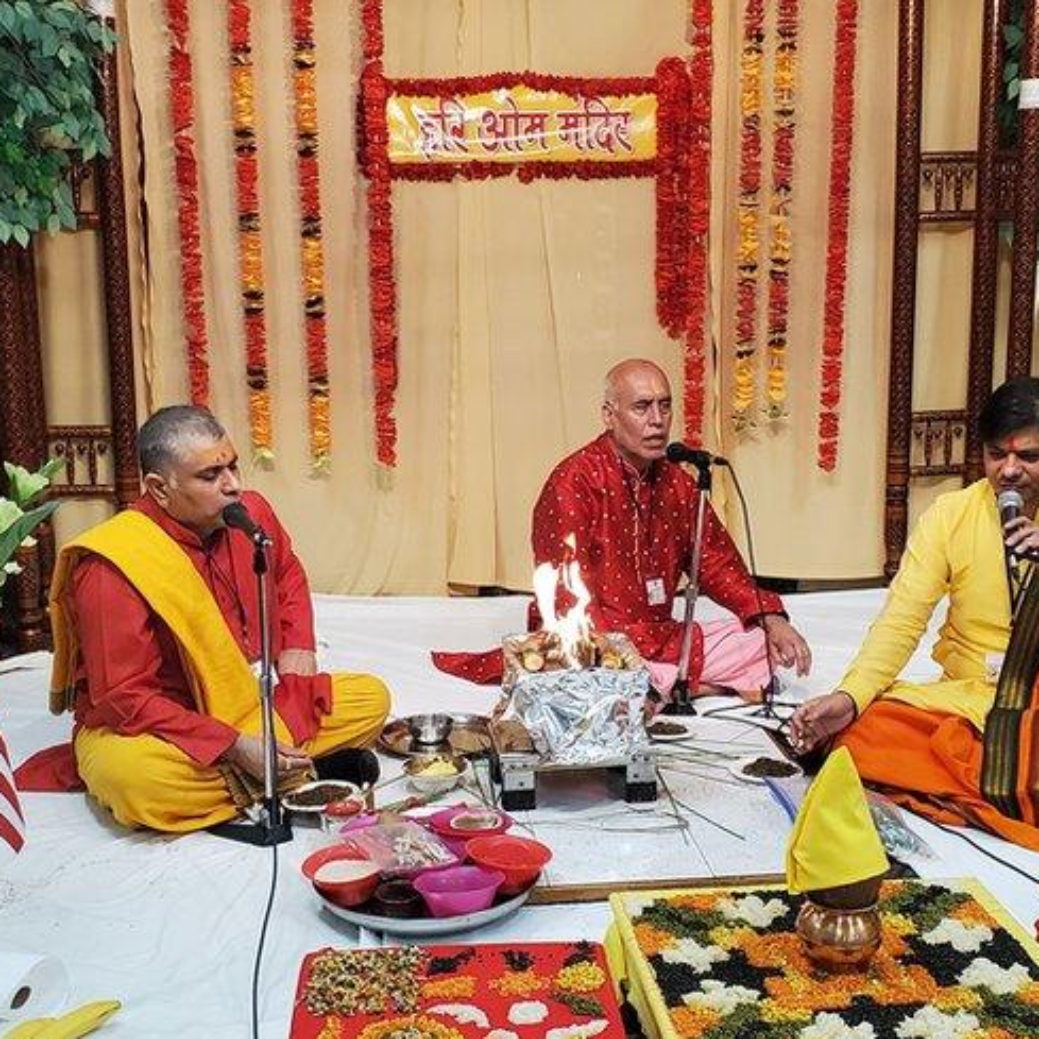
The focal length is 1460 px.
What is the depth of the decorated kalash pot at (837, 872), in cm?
193.3
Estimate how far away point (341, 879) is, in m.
2.699
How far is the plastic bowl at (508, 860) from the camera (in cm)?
279.7
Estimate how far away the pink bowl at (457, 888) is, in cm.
268.4
